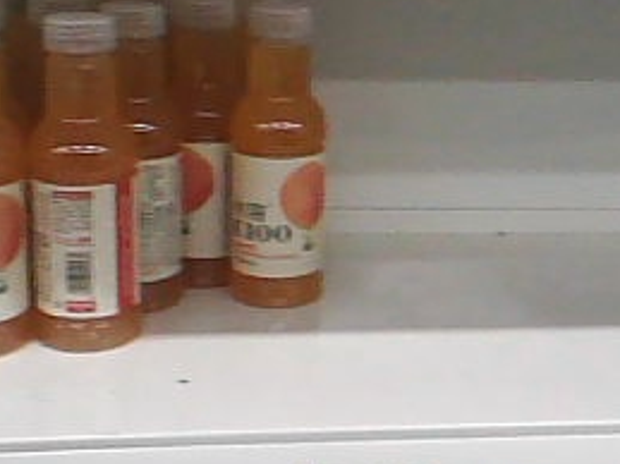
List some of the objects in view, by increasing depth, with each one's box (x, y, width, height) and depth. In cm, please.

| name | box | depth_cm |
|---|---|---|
| orange juice bottle | [29, 12, 112, 340] | 67.5 |
| orange juice bottle | [103, 0, 81, 313] | 72.3 |
| orange juice bottle | [230, 2, 96, 307] | 75.6 |

